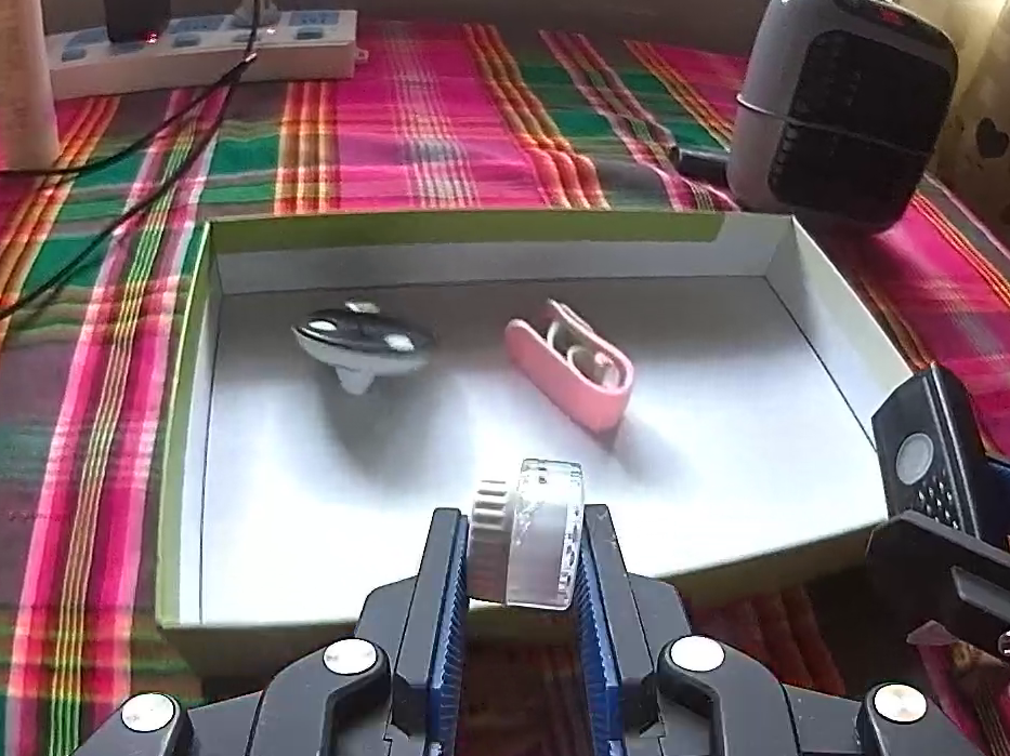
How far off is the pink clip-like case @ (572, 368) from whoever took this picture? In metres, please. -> 0.212 m
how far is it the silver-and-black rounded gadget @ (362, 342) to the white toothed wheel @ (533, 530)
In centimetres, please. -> 11.0 cm
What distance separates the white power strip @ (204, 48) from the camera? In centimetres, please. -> 35.1 cm
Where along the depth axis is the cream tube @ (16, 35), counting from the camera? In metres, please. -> 0.229 m
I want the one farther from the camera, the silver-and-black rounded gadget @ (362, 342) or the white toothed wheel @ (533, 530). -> the silver-and-black rounded gadget
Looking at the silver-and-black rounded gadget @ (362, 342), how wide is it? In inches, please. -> 1.3 in
